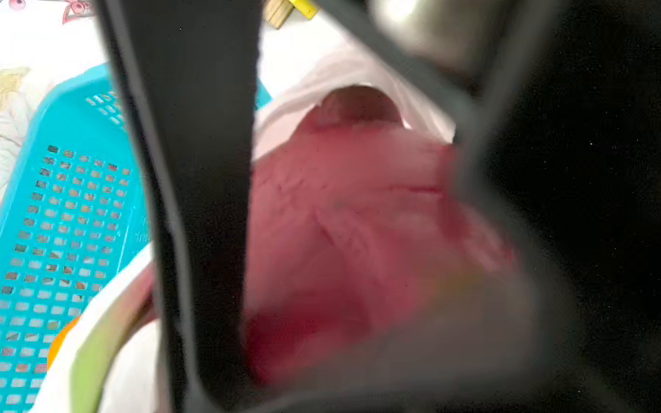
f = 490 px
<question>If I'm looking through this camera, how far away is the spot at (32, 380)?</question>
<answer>47 centimetres</answer>
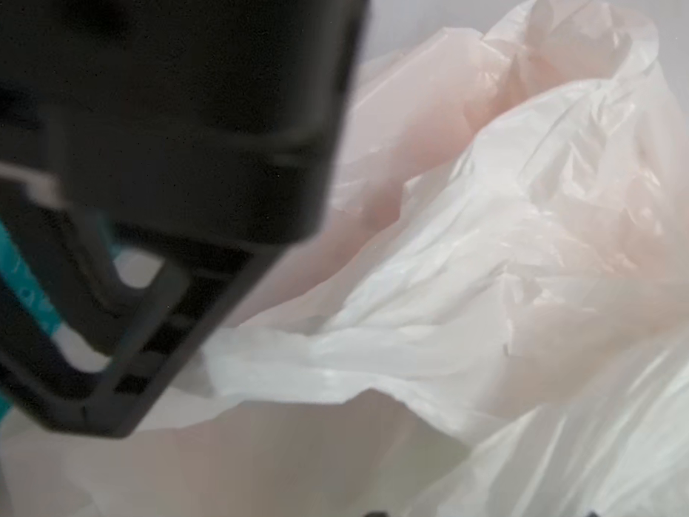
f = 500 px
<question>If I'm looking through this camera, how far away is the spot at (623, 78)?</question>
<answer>14 centimetres</answer>
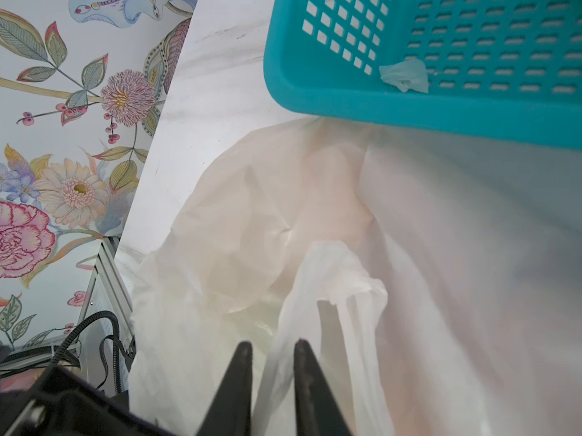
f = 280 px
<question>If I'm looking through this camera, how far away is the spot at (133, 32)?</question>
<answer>40 centimetres</answer>
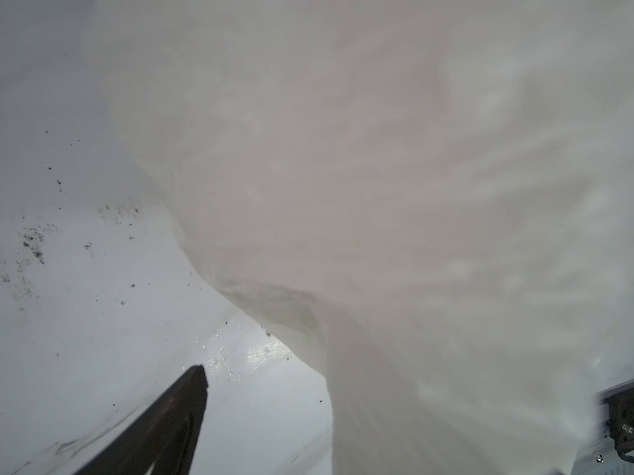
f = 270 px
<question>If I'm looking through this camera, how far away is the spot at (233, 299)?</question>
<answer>23 centimetres</answer>
